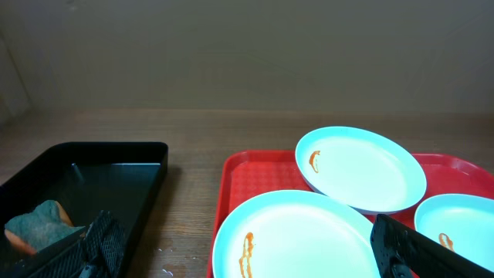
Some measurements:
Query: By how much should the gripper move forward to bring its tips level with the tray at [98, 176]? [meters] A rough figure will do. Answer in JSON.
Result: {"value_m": 0.25}
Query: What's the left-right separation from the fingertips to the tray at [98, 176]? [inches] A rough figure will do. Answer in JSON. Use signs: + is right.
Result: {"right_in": -9}
